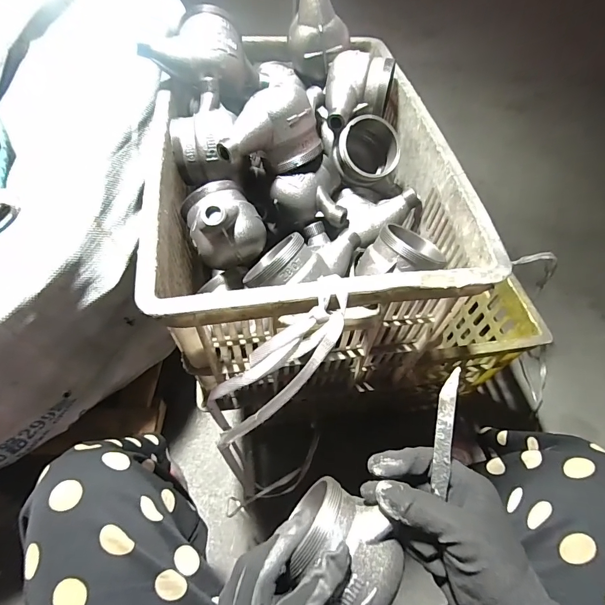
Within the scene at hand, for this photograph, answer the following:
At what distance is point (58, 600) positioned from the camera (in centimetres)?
28.7

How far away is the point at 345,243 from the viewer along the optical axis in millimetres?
412

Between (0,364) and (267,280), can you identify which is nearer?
(267,280)

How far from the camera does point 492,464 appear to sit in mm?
475

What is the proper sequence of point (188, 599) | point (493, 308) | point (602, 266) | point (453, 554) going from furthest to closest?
point (602, 266) > point (493, 308) > point (188, 599) > point (453, 554)

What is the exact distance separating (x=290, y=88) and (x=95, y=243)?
298mm

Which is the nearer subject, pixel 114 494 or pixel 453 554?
pixel 453 554

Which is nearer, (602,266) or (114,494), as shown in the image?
(114,494)

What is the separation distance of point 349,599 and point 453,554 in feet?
0.254

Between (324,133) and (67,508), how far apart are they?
491 millimetres

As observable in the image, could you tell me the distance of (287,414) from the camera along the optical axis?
704 mm

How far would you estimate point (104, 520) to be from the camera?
316 millimetres

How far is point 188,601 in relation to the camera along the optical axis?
0.326m

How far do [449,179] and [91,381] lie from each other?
1.887 ft

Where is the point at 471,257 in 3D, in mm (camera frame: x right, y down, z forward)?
(166, -44, 362)

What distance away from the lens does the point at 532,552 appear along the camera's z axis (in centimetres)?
35.1

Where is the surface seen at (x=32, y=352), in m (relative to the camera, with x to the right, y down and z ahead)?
(-0.322, 0.060, 0.439)

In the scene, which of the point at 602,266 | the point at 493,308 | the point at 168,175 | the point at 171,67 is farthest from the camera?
the point at 602,266

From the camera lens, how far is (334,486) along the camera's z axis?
11.51 inches

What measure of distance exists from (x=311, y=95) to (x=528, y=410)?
830 millimetres

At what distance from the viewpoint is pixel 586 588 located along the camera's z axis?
318mm

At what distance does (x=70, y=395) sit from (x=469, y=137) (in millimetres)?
1832

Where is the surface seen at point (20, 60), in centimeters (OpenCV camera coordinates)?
(-36.1, -31.0, 47.1)
